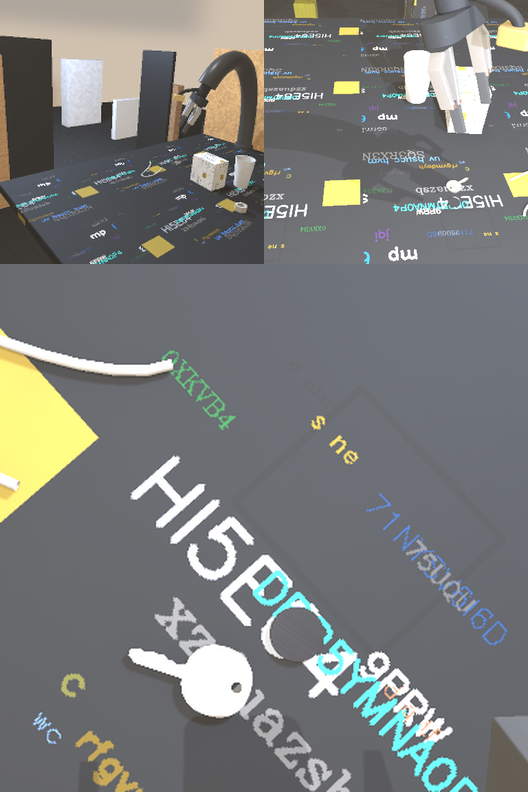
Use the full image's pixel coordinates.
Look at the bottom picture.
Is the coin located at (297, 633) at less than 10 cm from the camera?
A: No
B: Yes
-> A
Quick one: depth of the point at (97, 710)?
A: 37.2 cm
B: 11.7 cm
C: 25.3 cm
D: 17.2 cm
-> C
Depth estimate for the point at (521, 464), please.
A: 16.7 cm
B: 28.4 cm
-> B
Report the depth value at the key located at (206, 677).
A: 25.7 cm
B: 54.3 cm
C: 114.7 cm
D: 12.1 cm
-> A
